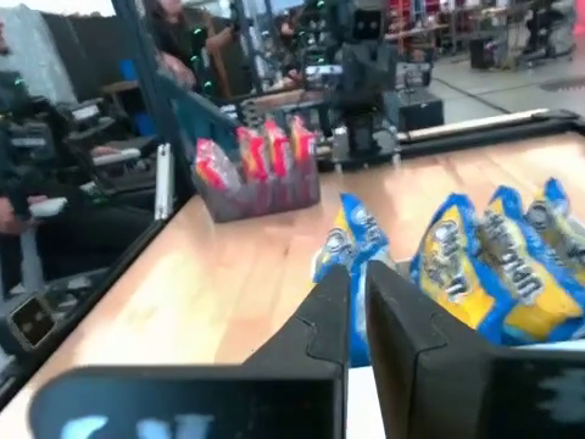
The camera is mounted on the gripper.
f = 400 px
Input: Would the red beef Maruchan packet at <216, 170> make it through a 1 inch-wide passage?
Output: No.
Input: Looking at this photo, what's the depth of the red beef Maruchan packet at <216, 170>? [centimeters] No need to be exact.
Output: 60
